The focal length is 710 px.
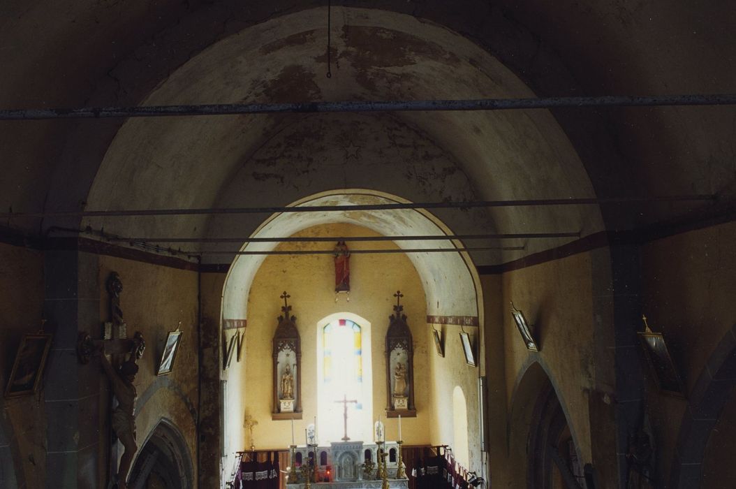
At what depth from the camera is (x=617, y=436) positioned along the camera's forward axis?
20.7ft

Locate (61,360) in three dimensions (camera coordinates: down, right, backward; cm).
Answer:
(99, -262, -606)

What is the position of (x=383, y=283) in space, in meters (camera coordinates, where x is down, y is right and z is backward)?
(0.95, 0.36, -17.11)

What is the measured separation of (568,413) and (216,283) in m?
5.05

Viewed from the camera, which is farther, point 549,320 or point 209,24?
point 549,320

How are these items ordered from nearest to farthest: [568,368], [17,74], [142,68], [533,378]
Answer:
[17,74]
[142,68]
[568,368]
[533,378]

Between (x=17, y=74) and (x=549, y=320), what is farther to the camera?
(x=549, y=320)

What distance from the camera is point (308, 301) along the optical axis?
17.0m

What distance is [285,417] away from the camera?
16594mm

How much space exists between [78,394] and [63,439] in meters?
0.39

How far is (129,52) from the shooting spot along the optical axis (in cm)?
630

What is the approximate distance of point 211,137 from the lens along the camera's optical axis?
28.0 ft

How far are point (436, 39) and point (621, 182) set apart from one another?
225 cm

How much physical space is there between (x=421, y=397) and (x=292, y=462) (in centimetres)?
438

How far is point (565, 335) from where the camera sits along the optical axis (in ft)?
24.8

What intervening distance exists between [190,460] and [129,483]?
137 centimetres

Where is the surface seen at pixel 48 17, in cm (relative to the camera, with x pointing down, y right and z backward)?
(-161, -226, -502)

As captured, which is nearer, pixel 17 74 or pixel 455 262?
pixel 17 74

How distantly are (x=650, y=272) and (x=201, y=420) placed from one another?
6.33 m

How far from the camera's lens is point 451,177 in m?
10.2

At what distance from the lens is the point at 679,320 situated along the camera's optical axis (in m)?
5.80

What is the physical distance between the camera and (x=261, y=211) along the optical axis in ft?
18.0

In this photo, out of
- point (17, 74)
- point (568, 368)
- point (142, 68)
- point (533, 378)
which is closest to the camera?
point (17, 74)
